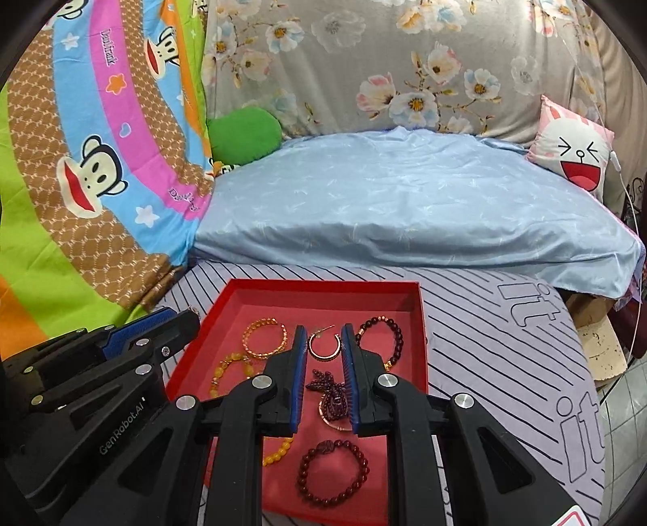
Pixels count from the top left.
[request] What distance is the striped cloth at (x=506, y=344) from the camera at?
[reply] 22.6 centimeters
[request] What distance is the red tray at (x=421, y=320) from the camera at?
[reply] 22.8 centimeters
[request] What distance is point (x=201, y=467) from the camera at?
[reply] 5.1 centimeters
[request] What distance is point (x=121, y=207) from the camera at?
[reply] 39.6 centimeters
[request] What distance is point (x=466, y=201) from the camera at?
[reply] 44.1 centimeters
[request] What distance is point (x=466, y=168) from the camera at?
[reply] 59.9 centimeters
